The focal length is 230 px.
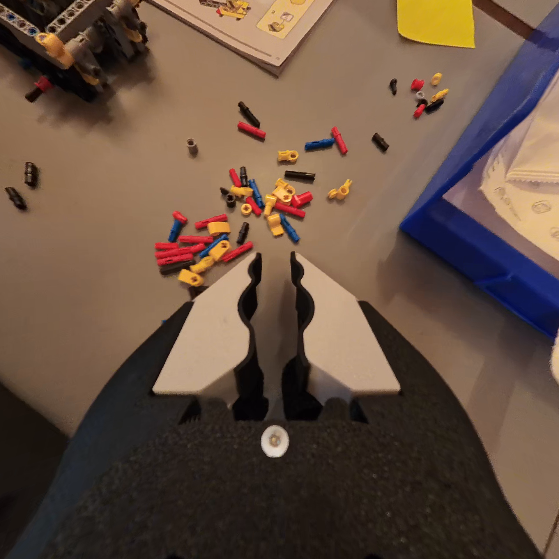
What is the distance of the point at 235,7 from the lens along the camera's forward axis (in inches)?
8.19

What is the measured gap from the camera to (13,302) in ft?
0.498

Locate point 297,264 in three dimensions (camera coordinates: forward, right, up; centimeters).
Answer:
(12.1, 0.9, 0.8)

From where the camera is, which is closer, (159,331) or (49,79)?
(159,331)

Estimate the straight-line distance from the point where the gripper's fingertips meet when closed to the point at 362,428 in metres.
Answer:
0.113

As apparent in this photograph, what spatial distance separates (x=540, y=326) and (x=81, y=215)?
0.316 m

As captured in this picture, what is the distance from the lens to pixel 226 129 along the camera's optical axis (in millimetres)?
189

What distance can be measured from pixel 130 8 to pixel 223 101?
0.077 metres

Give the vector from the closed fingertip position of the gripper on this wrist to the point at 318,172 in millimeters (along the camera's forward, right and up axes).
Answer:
(37, 32, 71)

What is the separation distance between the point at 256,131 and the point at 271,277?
116 mm

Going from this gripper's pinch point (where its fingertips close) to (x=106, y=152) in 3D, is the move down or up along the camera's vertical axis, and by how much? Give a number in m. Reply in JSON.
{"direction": "up", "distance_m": 0.080}

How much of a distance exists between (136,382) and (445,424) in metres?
0.080

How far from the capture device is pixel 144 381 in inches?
2.57

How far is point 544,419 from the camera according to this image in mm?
168

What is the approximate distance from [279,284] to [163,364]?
0.354 feet

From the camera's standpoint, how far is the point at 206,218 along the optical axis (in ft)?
0.570

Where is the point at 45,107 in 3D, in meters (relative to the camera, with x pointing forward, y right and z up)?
(0.178, -0.178, 0.131)

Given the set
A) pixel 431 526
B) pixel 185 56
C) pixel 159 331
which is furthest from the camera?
pixel 185 56

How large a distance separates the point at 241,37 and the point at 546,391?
371 mm

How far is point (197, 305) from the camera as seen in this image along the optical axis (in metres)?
0.092

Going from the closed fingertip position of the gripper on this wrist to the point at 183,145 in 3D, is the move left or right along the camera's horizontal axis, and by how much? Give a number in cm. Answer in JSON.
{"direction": "left", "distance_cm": 7.4}

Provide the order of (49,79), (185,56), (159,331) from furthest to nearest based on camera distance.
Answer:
1. (185,56)
2. (49,79)
3. (159,331)

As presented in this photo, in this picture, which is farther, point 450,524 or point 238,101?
point 238,101

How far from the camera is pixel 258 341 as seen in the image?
161mm

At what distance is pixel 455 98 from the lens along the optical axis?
0.214 m

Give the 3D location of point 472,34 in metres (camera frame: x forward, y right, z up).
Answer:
(0.228, 0.188, 0.238)
